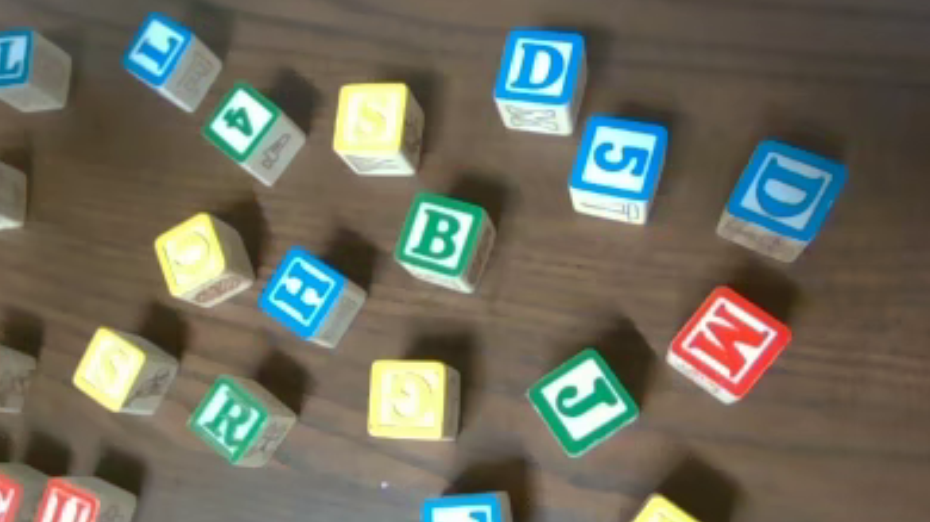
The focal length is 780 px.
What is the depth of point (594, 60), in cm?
32.8
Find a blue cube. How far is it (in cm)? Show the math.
Position in the image: (618, 163)
Edge pixels: (606, 218), (627, 120)
Size in pixels = √((627 − 606)² + (218 − 120)²) = 100 px
Real size ≈ 3.7 cm
Distance from the camera = focal length × real size / size in pixels = 780 × 3.7 / 100 = 28.9 cm
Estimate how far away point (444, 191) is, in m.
0.342
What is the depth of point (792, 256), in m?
0.280
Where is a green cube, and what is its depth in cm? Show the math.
Position in the image: (444, 249)
Edge pixels: (403, 228), (486, 255)
Size in pixels = √((486 − 403)² + (255 − 228)²) = 87 px
Real size ≈ 3.6 cm
Distance from the camera = focal length × real size / size in pixels = 780 × 3.6 / 87 = 32.3 cm
